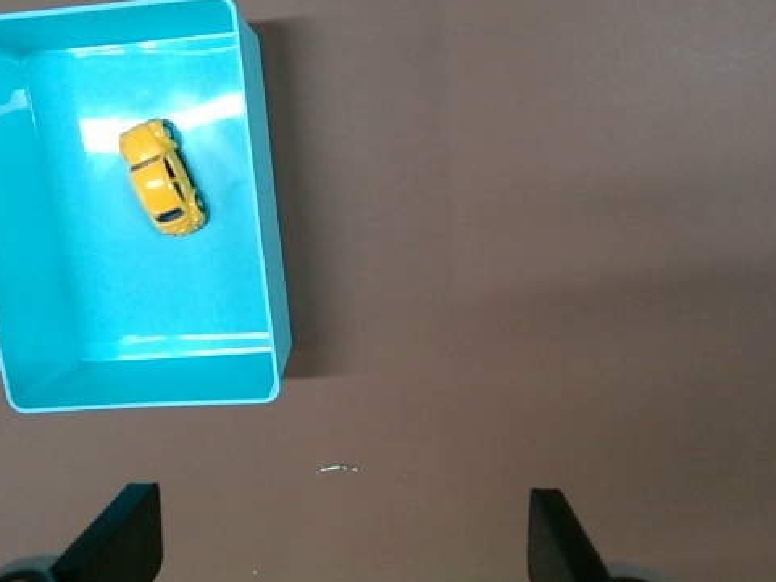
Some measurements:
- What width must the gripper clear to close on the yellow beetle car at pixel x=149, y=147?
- 4.6 cm
